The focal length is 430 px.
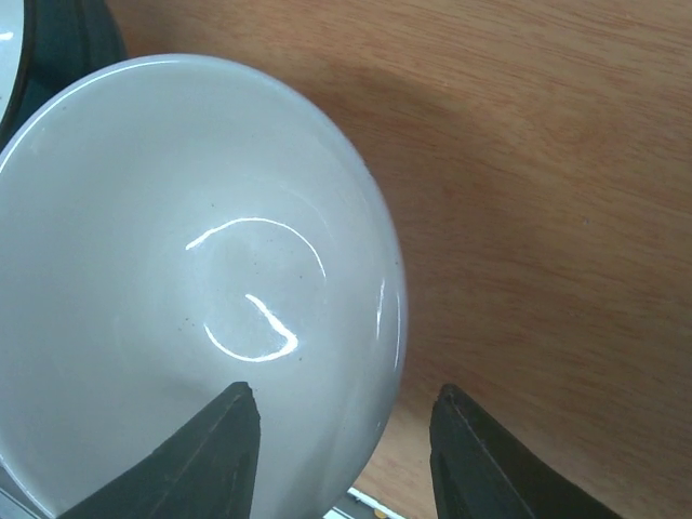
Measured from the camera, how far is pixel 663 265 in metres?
0.129

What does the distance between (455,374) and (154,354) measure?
0.102 metres

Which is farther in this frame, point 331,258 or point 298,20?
point 298,20

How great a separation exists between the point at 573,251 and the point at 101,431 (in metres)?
0.156

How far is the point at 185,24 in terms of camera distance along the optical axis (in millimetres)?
170

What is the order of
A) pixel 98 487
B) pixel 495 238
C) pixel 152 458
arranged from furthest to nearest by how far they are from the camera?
pixel 495 238 > pixel 98 487 > pixel 152 458

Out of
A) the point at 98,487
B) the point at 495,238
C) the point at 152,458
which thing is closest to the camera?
the point at 152,458

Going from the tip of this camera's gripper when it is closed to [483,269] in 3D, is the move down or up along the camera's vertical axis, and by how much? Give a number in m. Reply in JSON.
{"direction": "up", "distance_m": 0.029}

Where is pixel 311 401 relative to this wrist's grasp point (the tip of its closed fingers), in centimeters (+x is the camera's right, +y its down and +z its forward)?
(-1.0, 1.1, 3.6)

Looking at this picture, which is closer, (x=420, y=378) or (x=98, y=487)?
(x=98, y=487)

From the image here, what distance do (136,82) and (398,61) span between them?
89 millimetres

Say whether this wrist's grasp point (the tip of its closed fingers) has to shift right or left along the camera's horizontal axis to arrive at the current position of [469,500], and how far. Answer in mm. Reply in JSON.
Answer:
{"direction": "right", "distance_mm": 21}

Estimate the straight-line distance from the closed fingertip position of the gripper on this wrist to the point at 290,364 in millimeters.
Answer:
51

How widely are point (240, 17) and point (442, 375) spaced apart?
0.504 feet

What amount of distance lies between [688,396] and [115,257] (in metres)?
0.181

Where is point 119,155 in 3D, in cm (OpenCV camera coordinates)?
(-6.2, -2.8, 11.7)

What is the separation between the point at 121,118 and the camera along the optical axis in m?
0.107

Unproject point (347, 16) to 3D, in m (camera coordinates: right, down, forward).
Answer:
(0.002, -0.087, 0.154)

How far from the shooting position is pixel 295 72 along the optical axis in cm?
15.8

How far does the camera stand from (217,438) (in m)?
0.069

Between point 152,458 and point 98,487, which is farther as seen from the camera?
point 98,487

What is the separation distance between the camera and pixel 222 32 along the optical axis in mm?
166

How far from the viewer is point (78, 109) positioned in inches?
3.98

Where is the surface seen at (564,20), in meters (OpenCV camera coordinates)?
(0.072, -0.077, 0.137)

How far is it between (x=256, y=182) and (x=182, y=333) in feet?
0.194

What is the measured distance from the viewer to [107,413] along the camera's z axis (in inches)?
5.09

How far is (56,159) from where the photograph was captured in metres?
0.108
